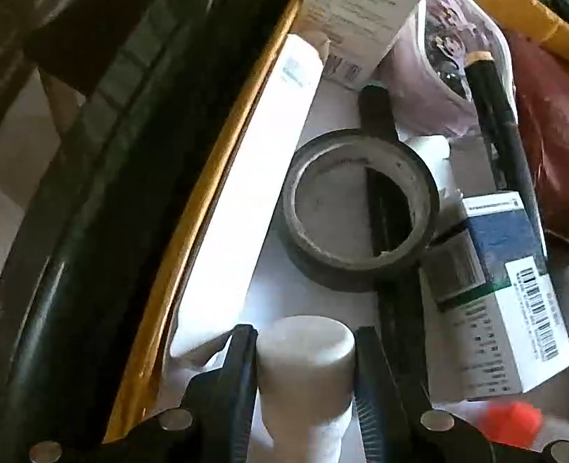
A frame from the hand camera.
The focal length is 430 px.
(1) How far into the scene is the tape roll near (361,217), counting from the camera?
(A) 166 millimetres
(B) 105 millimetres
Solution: (A)
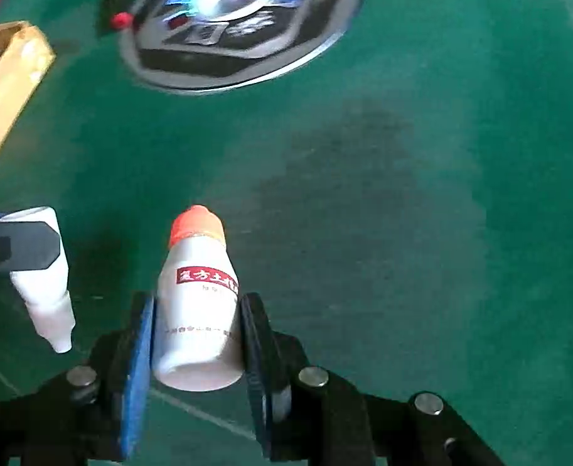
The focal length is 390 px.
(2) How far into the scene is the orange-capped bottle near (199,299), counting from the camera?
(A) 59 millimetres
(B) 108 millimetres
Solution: (B)
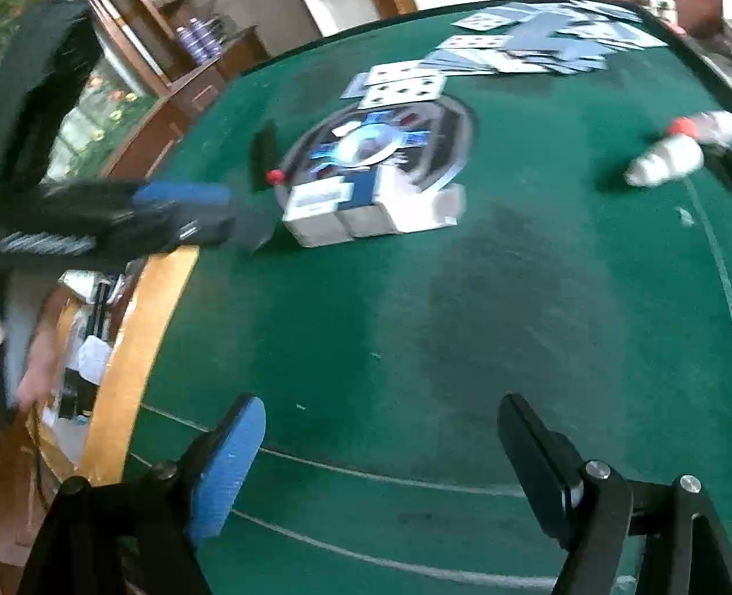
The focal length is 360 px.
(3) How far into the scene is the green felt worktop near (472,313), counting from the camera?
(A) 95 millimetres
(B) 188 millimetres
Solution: (B)
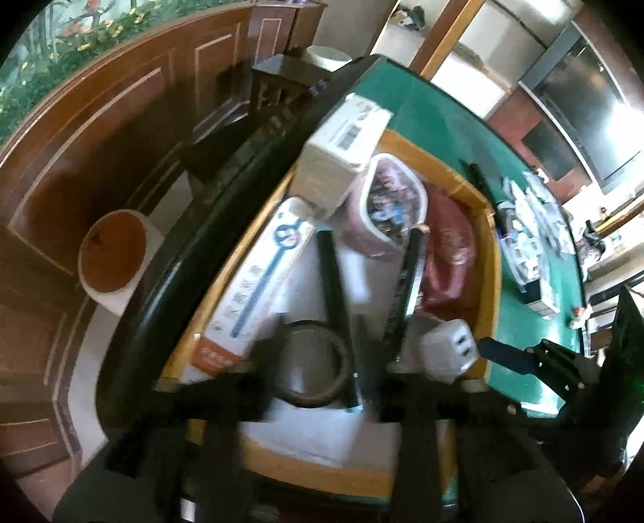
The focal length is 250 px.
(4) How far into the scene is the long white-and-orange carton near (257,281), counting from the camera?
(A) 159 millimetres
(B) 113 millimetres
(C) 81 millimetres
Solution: (A)
